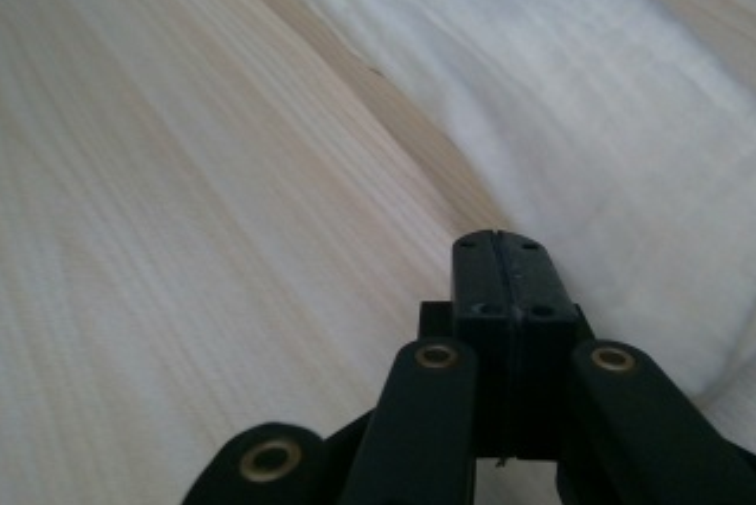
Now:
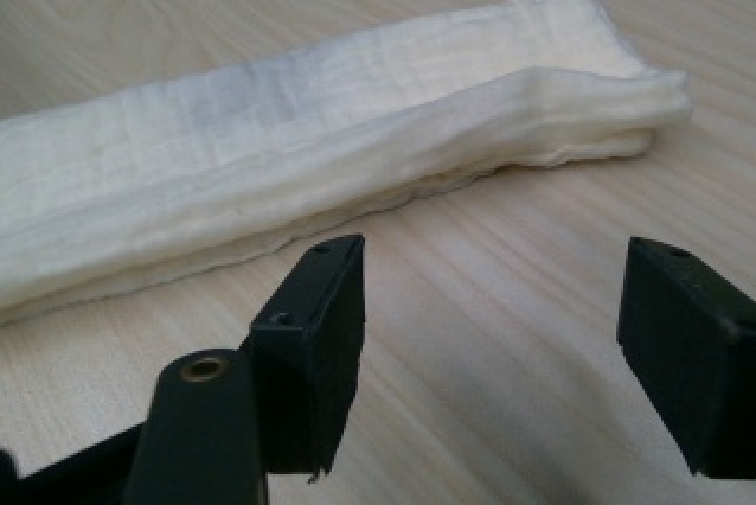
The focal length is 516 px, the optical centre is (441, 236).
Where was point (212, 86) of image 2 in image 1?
out of view
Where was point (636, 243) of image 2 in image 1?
on the gripper
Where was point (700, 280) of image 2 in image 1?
on the gripper
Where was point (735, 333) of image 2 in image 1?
on the gripper
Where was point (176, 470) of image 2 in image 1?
on the gripper
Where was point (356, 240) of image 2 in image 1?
on the gripper
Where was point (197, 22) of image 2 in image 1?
out of view
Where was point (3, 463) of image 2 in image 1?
on the gripper
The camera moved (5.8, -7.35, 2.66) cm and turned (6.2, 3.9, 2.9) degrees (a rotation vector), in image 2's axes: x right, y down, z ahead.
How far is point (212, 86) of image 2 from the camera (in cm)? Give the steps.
In image 1: out of view, so can't triangulate
Depth ≈ 18.4 cm
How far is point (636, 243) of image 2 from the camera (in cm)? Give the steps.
In image 1: it moves with the camera, so can't triangulate
Depth ≈ 9.6 cm
